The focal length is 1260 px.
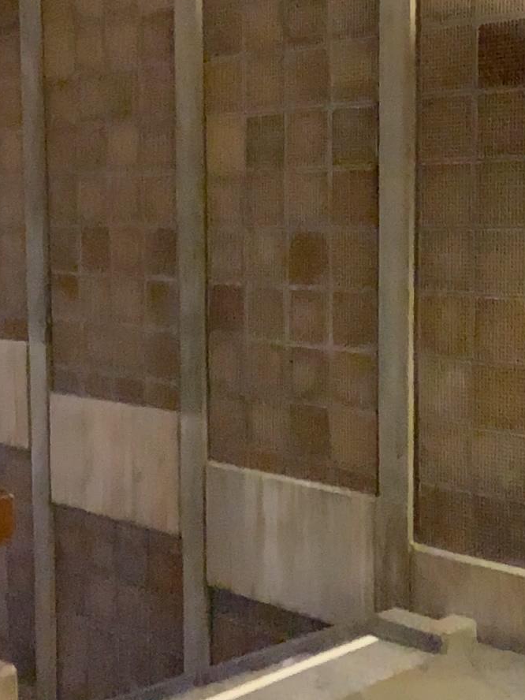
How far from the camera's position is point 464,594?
16.2 feet

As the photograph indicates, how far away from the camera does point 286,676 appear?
447 centimetres

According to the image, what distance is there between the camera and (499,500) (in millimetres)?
4796

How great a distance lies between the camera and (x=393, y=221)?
4956 millimetres

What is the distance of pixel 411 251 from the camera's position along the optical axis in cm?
497
